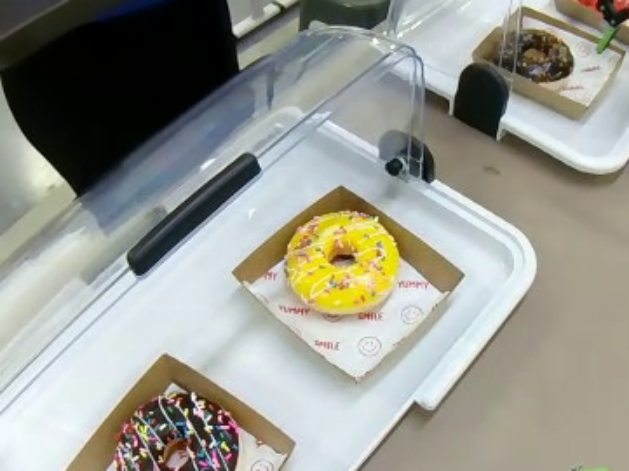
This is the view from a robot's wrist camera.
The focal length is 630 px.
Which is it in the photo: is the brown cardboard box at column 546, row 93 up or down from the yellow donut at column 358, row 285? -> up
To get the sprinkled donut at column 178, row 443 over to the yellow donut at column 358, row 285, would it have to go right or left in the image? -> right
how far and which way, in camera directions (left/right, up/down, forward/back), is the sprinkled donut at column 178, row 443 from the brown cardboard box at column 546, row 93? -> left 32.0cm / down 32.1cm / back 20.6cm
In the robot's view, is the yellow donut at column 358, row 285 narrower than 14cm? -> yes
